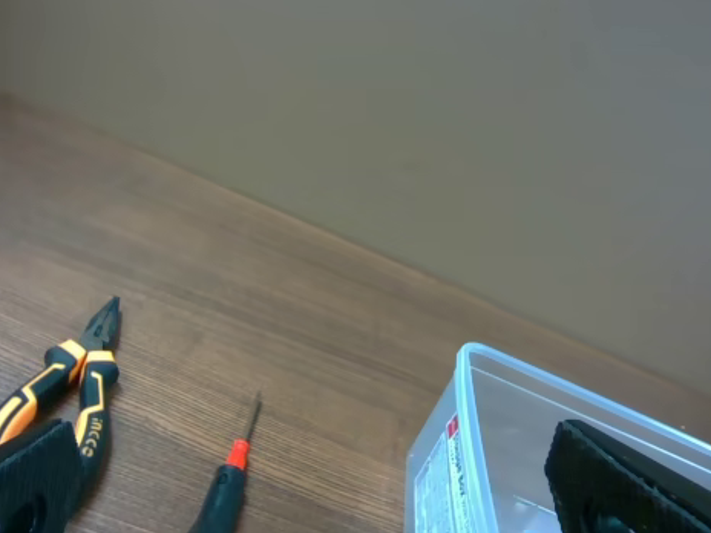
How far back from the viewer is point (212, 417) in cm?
30.8

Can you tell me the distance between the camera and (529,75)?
0.546 metres

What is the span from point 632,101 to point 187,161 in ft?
1.684

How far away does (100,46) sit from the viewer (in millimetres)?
565

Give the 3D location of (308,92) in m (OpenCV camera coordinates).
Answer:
(-0.055, -0.200, 0.571)

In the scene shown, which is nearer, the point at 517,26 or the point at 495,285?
the point at 517,26

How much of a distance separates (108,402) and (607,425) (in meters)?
0.311

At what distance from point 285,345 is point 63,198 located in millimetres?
256

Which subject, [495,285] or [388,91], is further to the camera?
[495,285]

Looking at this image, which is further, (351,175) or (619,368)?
(619,368)

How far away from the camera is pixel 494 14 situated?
1.718 ft

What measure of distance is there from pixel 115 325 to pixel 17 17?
0.473m

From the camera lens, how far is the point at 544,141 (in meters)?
0.573

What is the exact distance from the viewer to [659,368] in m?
0.686

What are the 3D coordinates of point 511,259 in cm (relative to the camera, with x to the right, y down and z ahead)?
(19.3, -0.9, 63.7)

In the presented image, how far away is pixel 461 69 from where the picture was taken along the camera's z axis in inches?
21.57

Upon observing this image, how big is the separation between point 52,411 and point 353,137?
1.422 ft

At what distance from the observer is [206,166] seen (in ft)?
2.025

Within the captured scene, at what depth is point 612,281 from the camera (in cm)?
63.8

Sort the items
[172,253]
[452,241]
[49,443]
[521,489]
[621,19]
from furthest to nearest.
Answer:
[452,241] > [621,19] > [172,253] > [521,489] > [49,443]

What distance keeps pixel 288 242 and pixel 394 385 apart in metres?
0.221

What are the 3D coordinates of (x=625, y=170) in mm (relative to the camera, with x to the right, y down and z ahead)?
(303, -108, 580)

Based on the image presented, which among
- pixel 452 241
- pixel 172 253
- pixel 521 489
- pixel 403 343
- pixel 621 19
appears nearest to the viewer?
pixel 521 489
